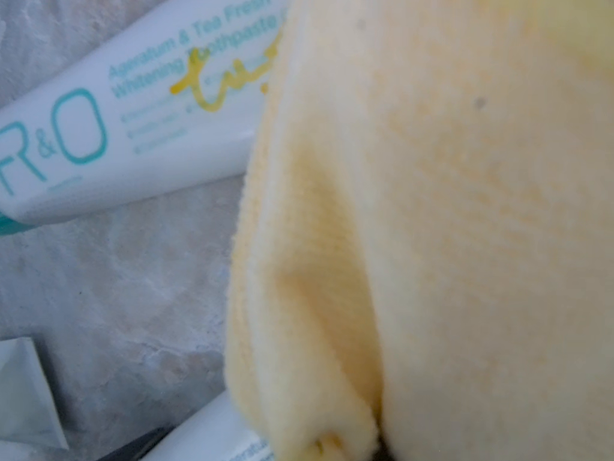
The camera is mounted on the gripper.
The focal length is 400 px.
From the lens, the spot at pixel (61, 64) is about 137 mm away.
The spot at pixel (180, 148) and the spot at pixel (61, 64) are 71 mm apart.
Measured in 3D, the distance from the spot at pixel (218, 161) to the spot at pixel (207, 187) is 28 mm.
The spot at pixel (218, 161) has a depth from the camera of 96 mm.
